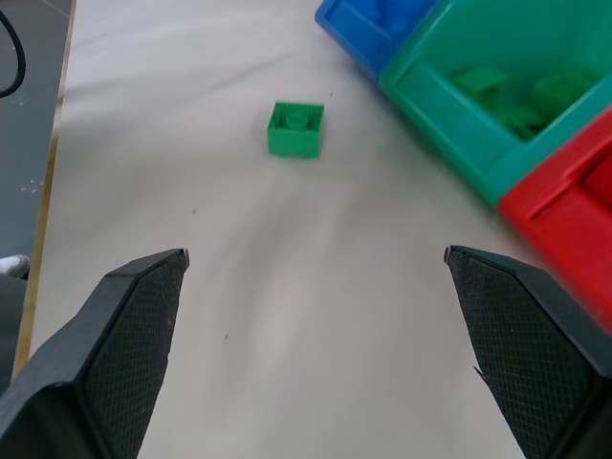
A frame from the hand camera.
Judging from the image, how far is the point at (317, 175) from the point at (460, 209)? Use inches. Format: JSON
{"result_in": 3.4}

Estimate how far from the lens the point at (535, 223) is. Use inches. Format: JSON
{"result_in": 6.7}

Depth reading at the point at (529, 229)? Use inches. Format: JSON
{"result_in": 6.8}

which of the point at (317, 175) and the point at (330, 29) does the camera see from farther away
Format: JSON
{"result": "point at (330, 29)"}

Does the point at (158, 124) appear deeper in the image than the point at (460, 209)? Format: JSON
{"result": true}

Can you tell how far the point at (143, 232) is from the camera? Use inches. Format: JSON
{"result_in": 8.3}

